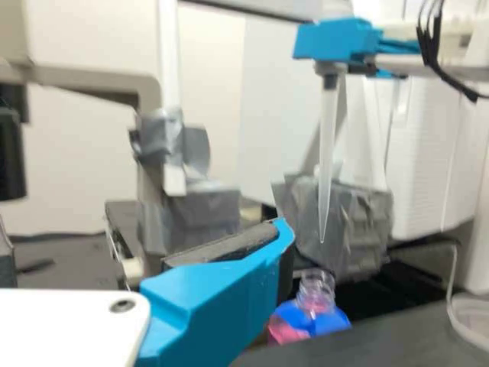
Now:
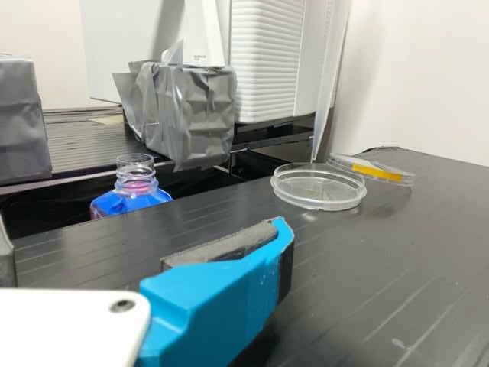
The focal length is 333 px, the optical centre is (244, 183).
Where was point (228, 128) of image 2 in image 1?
[382, 242]
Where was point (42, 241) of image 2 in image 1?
[263, 355]
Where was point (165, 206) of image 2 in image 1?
[349, 330]
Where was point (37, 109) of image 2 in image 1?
[237, 225]
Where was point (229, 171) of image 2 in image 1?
hidden
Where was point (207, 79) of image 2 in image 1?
[369, 201]
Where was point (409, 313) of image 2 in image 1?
out of view
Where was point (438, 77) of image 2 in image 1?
out of view
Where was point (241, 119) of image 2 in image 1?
[392, 234]
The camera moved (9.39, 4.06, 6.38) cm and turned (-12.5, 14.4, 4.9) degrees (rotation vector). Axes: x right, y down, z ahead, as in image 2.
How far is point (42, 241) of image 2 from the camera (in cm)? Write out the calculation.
Match in image 1: (263, 355)
Lens distortion: small
Corrected for the turn = (263, 355) rotated by (12.5, -14.4, -4.9) degrees = (191, 274)
Parallax in x = 191 - 42 = 149 px
Pixels from centre = 191 - 244 = -53 px
Depth = (focal length × move right - pixels from centre × move ahead) / parallax = (333 × 9.39 - (-53) × 6.38) / 149 = (3126.87 - (-338.14)) / 149 = 3465.01 / 149 = 23.3 cm
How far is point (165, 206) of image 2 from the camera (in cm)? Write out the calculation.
Match in image 1: (349, 330)
Lens distortion: small
Corrected for the turn = (349, 330) rotated by (12.5, -14.4, -4.9) degrees = (266, 240)
Parallax in x = 266 - 165 = 101 px
Pixels from centre = 266 - 244 = 22 px
Depth = (focal length × move right - pixels from centre × move ahead) / parallax = (333 × 9.39 - 22 × 6.38) / 101 = (3126.87 - 140.36) / 101 = 2986.51 / 101 = 29.6 cm
